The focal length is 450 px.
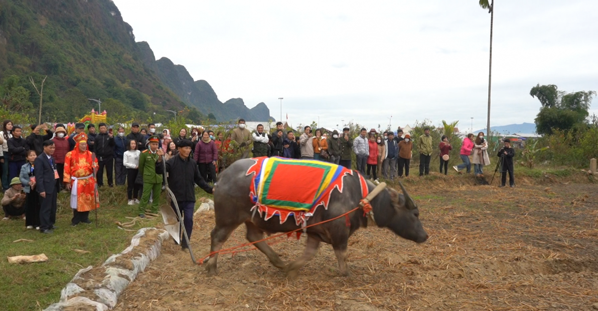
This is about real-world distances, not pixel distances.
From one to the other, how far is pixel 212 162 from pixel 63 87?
220 ft

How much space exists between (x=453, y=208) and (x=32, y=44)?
258 ft

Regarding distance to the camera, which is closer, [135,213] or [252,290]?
[252,290]

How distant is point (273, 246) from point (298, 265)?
162 centimetres

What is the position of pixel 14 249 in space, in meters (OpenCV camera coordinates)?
(-4.01, 1.33, 6.32)

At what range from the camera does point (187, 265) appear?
612 cm

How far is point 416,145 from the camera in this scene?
61.8ft

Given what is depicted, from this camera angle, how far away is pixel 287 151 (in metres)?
12.9

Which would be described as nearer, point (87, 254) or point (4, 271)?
point (4, 271)

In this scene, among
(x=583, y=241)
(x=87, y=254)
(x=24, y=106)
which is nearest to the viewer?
(x=87, y=254)

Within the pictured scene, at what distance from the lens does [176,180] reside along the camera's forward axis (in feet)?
21.4

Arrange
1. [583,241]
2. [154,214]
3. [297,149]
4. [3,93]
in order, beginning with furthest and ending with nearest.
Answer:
1. [3,93]
2. [297,149]
3. [154,214]
4. [583,241]

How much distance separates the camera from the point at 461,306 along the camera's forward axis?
15.4 ft

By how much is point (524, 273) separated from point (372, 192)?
2.45 meters

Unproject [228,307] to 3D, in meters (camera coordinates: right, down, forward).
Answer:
(-0.73, 1.59, 4.72)

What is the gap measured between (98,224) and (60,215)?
137 centimetres

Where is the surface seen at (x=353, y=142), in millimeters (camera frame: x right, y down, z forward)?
(1670, -393, 13891)

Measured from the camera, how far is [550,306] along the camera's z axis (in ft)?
15.3

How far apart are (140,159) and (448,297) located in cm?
543

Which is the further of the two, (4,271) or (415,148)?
(415,148)

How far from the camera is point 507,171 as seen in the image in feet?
48.4

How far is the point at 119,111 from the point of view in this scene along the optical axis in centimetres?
5341

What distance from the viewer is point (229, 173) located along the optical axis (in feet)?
18.7
